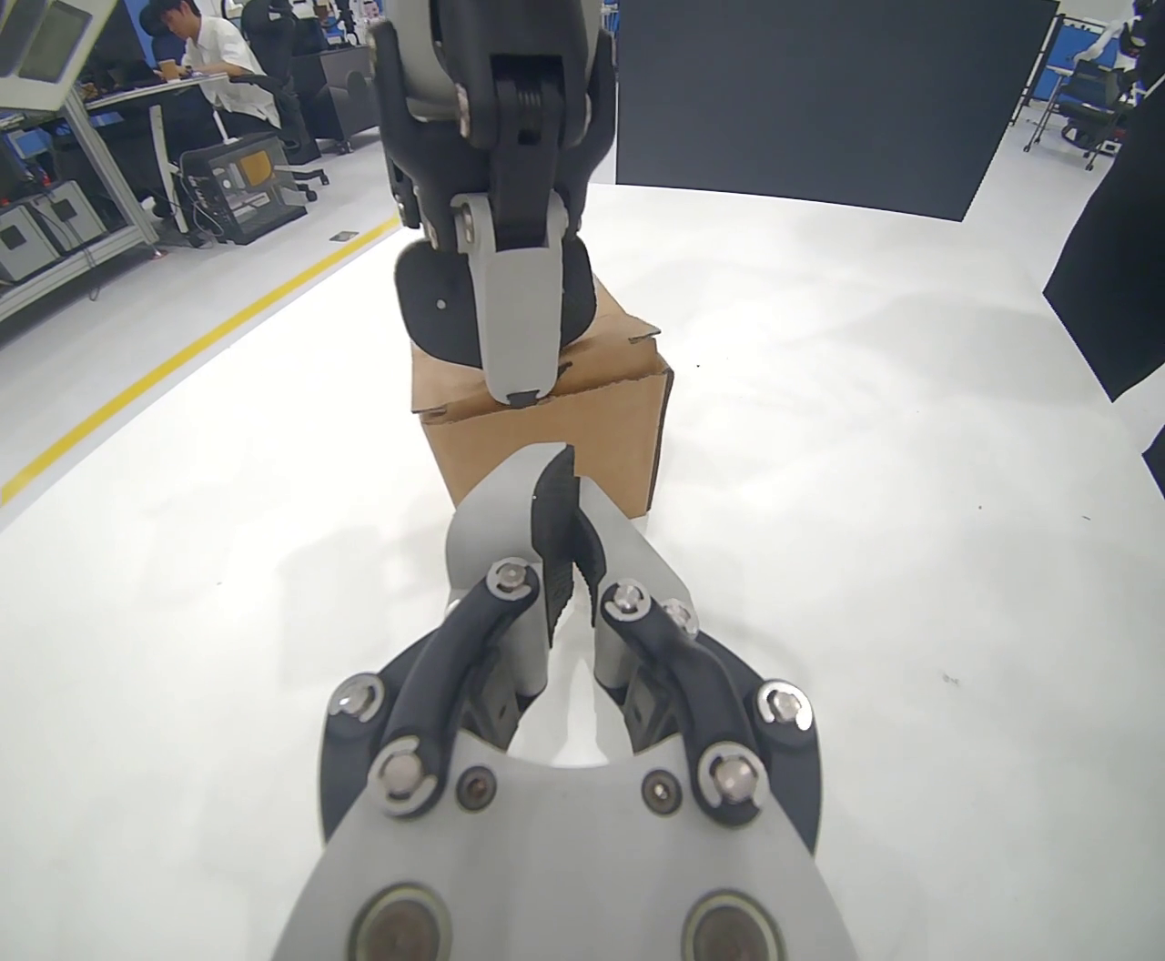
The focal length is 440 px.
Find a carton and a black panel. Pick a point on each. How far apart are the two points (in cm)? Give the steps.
Carton: pixel (584, 429), depth ≈ 15.9 cm
Black panel: pixel (818, 100), depth ≈ 75.7 cm
Difference across the image ≈ 84.1 cm
Depth difference = 75.7 - 15.9 = 59.8 cm
Total distance = √(difference across the image² + depth difference²) = √(84.1² + 59.8²) = 103.2 cm
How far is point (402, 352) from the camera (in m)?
0.307
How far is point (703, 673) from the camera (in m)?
0.073
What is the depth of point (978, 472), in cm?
20.9
